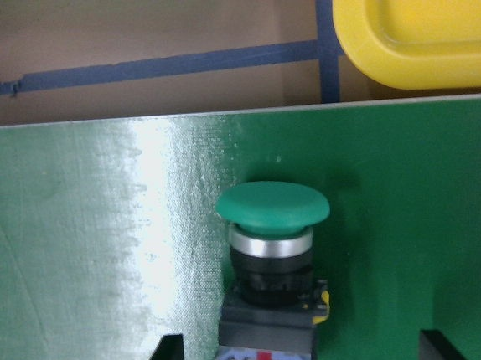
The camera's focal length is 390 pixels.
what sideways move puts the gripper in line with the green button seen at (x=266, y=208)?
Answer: left: 0.013 m
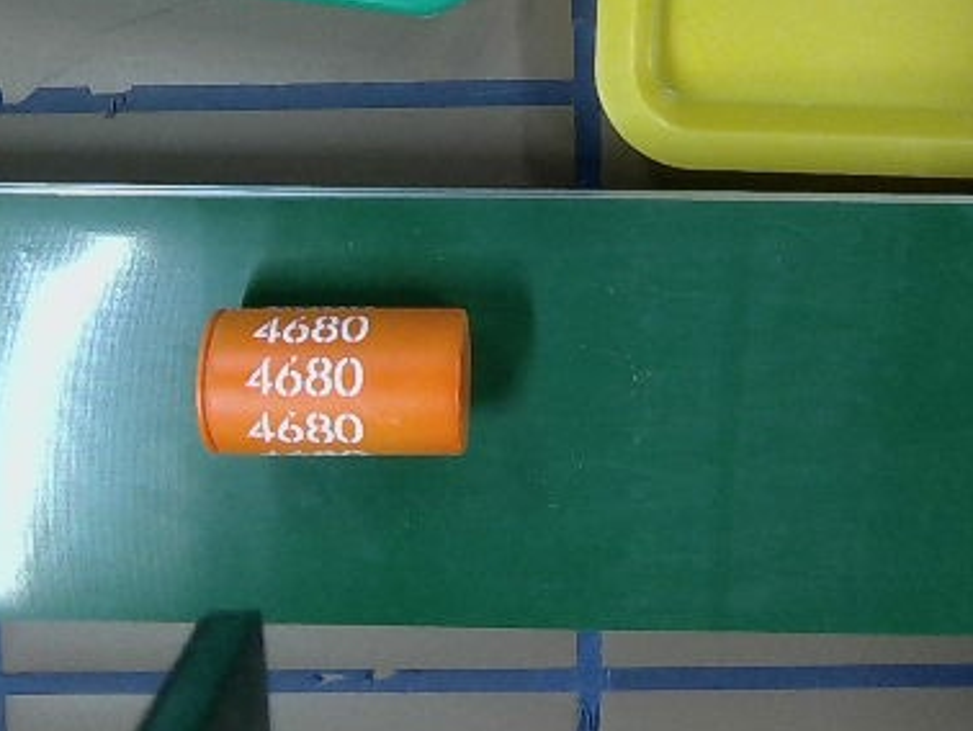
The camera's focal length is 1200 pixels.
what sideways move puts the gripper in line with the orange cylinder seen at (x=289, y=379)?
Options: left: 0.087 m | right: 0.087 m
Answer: left: 0.087 m
